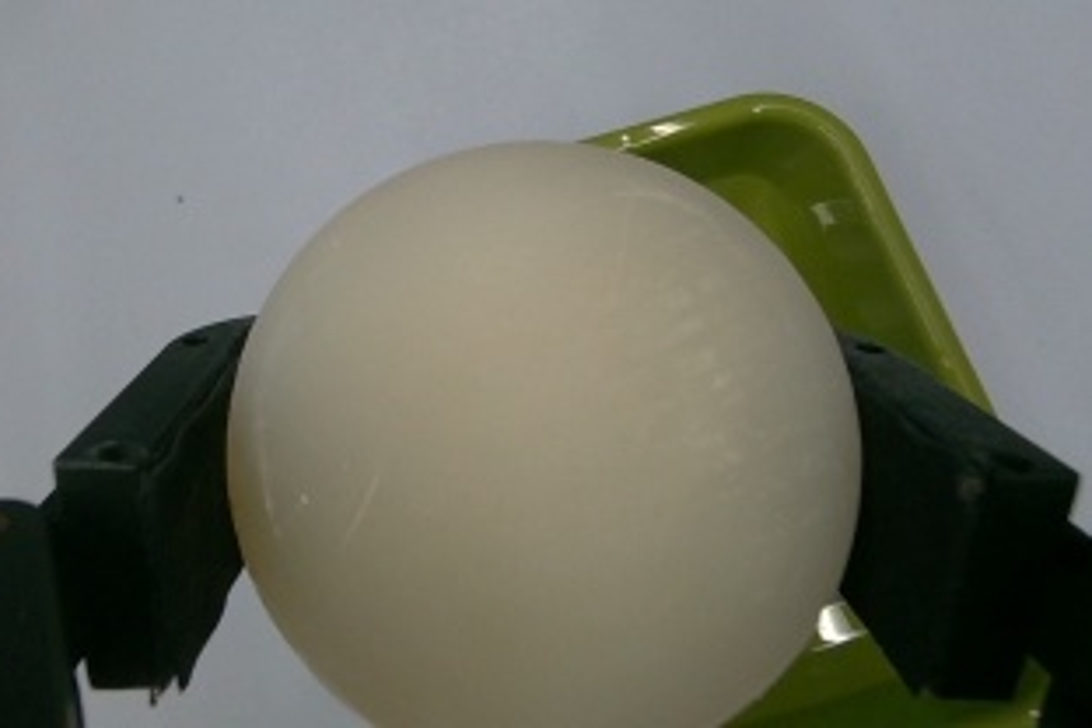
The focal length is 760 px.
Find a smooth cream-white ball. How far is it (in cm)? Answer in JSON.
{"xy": [544, 460], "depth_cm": 7.0}
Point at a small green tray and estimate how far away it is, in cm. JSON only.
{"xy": [768, 148], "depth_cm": 16.7}
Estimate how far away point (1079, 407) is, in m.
0.172
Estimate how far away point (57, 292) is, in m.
0.202
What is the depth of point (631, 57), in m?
0.207
